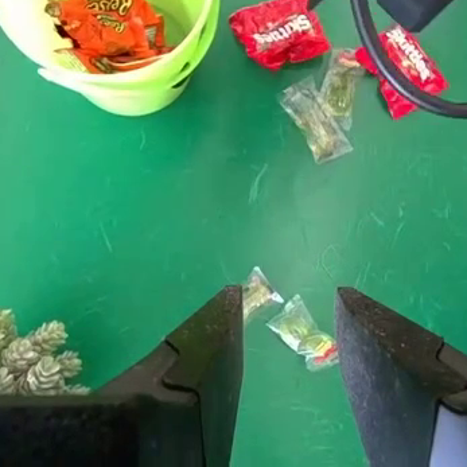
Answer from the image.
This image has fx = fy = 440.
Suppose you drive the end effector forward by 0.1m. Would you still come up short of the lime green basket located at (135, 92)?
yes
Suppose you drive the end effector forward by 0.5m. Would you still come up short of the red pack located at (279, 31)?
no
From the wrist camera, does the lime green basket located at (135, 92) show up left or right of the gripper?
left
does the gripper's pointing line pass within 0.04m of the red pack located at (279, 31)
no
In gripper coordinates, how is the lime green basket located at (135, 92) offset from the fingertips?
left 0.094m / up 0.041m / forward 0.229m
